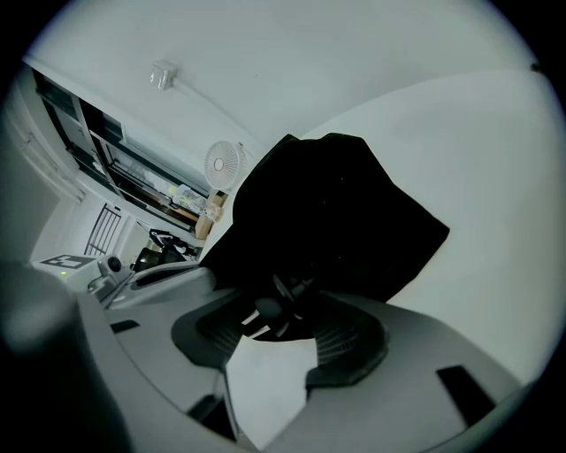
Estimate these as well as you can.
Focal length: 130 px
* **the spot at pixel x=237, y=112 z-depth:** 358 millimeters.
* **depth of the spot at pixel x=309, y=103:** 301 millimeters.
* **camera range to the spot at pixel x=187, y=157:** 554 millimeters.
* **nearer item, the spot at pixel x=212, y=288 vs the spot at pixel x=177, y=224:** The spot at pixel x=212, y=288.
